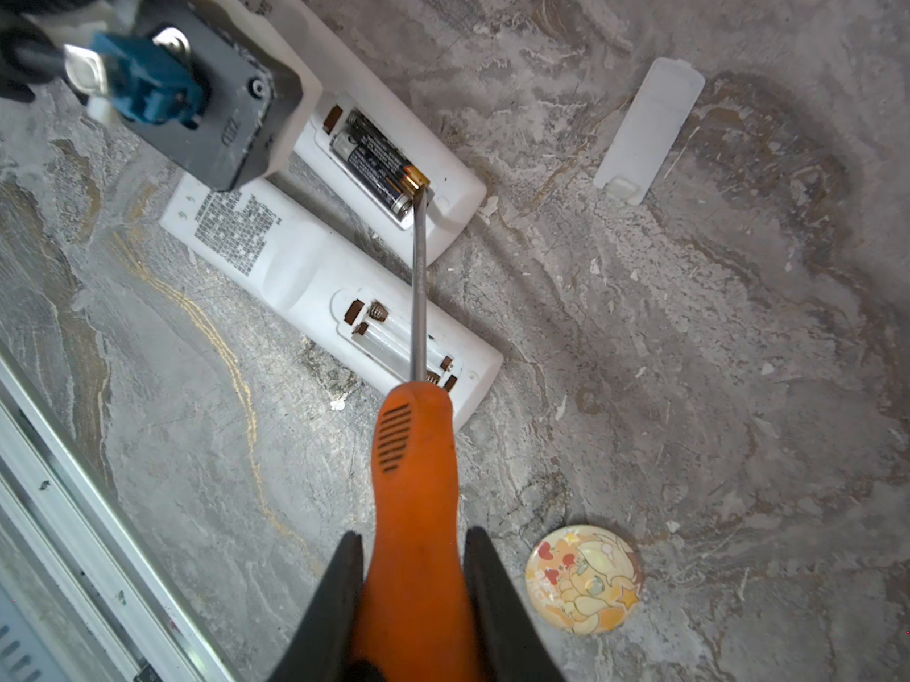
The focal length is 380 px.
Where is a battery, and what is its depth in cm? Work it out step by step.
Position in the image: (385, 171)
Edge pixels: (342, 128), (412, 199)
Size in the image = sqrt((412 - 342)**2 + (199 - 128)**2) = 100 px
Actual size ~ 4.5 cm
Depth = focal length * actual size / size in the image = 380 * 4.5 / 100 = 17.1 cm
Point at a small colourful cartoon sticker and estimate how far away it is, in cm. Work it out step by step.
Position in the image: (582, 574)
Edge pixels: (538, 545), (629, 613)
Size in the image = sqrt((629 - 538)**2 + (613 - 545)**2) = 114 px
Actual size ~ 5.6 cm
Depth = focal length * actual size / size in the image = 380 * 5.6 / 114 = 18.7 cm
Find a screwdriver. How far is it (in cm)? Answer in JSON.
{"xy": [416, 633], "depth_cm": 6.5}
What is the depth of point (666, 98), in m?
0.177
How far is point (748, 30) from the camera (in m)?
0.176
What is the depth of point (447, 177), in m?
0.176
